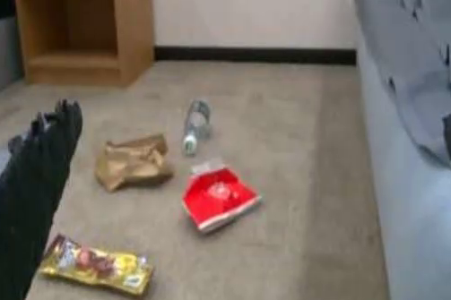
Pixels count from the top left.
Q: I'd like the real length of the gold-brown snack wrapper at (132, 162), please.
Options: 162 millimeters | 53 millimeters | 30 millimeters | 93 millimeters
A: 162 millimeters
Q: Report the depth value at the red-and-white packet.
Options: 1711 millimeters | 853 millimeters | 3432 millimeters
A: 853 millimeters
Q: Need depth of the gold-brown snack wrapper at (132, 162) from the camera.
Options: 678 millimeters | 975 millimeters
A: 975 millimeters
